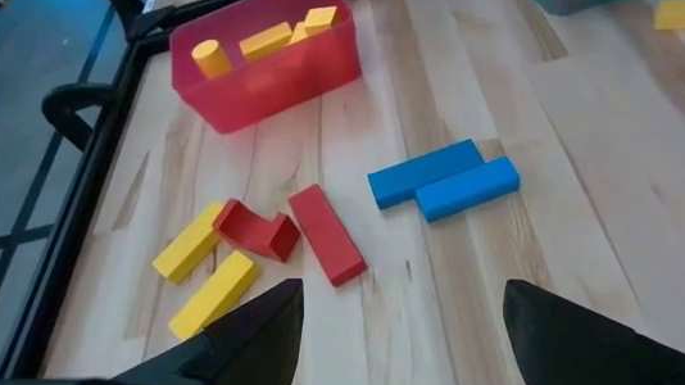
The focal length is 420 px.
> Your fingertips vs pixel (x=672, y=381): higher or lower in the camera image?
Higher.
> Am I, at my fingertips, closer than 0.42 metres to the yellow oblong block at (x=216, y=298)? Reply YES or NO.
YES.
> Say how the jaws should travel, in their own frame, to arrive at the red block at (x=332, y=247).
Left by 0.037 metres; down by 0.069 metres; forward by 0.194 metres.
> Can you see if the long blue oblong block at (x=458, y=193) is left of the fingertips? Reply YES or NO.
NO.
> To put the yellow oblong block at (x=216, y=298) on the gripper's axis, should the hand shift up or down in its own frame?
Down.
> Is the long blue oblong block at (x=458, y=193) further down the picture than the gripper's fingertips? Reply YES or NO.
NO.
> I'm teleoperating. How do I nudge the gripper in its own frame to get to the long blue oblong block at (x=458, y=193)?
Right by 0.058 metres; down by 0.030 metres; forward by 0.207 metres.
